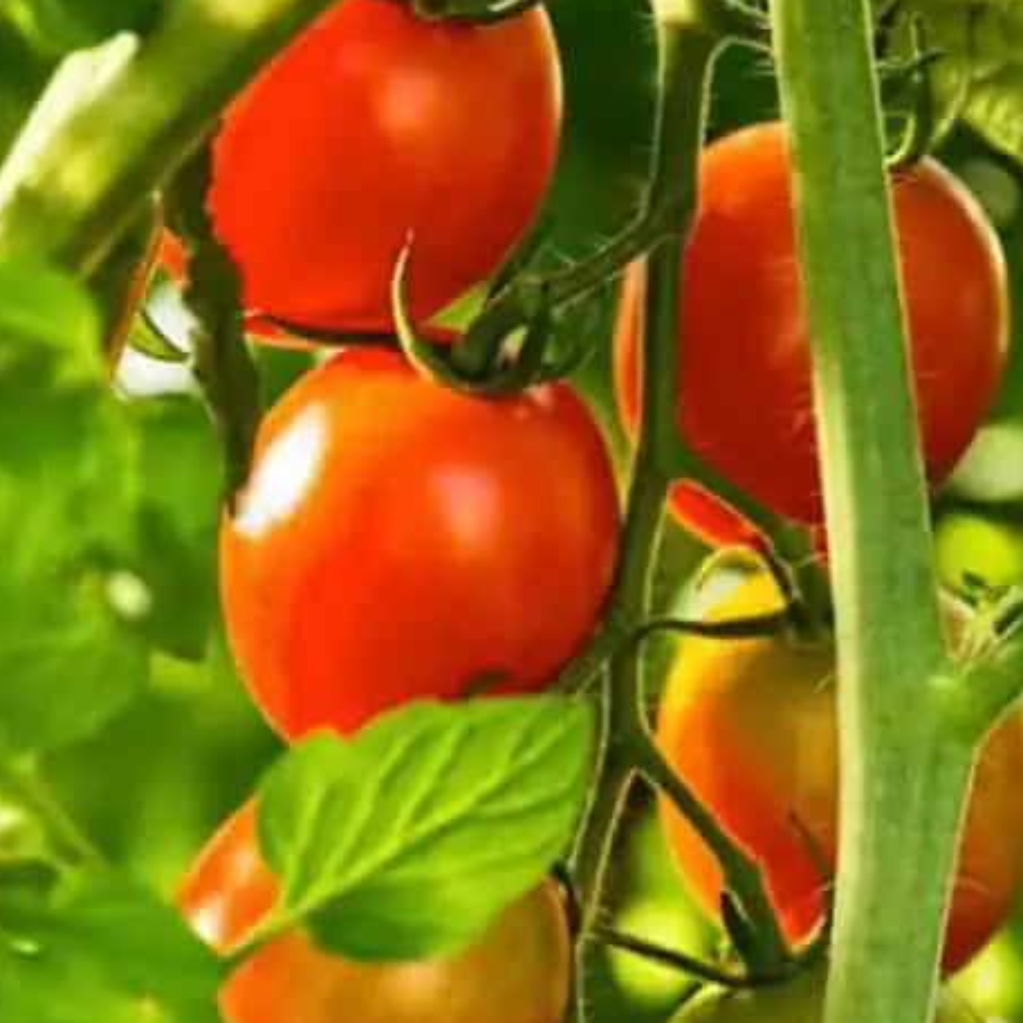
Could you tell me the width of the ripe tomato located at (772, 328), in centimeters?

5.4 centimeters

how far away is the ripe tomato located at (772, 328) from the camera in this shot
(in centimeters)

66.9 centimeters

